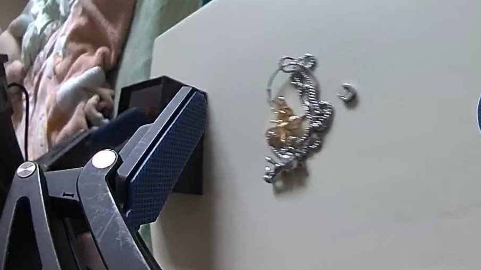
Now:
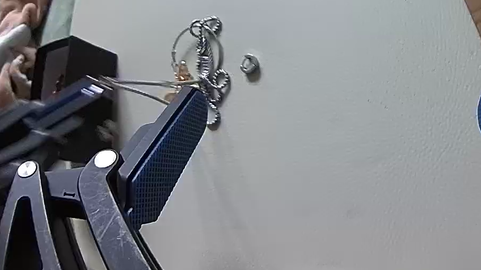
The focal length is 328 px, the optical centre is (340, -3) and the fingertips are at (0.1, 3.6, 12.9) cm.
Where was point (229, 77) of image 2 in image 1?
[332, 108]
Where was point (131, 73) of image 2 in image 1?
[224, 111]
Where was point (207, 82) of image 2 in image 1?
[311, 114]
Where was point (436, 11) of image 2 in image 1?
out of view
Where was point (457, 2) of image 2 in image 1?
out of view
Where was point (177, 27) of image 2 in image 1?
[270, 67]
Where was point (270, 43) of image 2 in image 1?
[368, 73]
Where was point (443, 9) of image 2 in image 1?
out of view
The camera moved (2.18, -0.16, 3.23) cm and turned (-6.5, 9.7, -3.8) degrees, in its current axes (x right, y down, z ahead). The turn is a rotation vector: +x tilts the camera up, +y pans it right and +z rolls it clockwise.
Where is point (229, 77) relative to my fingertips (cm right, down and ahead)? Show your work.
In image 1: (332, 108)
Lens distortion: too large to triangulate
Depth by eye ≈ 21.7 cm
Right of the camera ≈ -7.9 cm
Down from the camera ≈ 5.7 cm
Offset = (right, down, depth) - fingertips = (-7.9, 5.7, 21.7) - (0.1, 3.6, 12.9) = (-8.0, 2.1, 8.8) cm
Would closing now pinch that exact spot? no
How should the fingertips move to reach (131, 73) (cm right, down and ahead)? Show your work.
In image 1: (224, 111)
Lens distortion: too large to triangulate
Depth by eye ≈ 25.4 cm
Right of the camera ≈ -19.4 cm
Down from the camera ≈ 7.2 cm
Offset = (right, down, depth) - fingertips = (-19.4, 7.2, 25.4) - (0.1, 3.6, 12.9) = (-19.5, 3.6, 12.5) cm
Would closing now pinch that exact spot? no
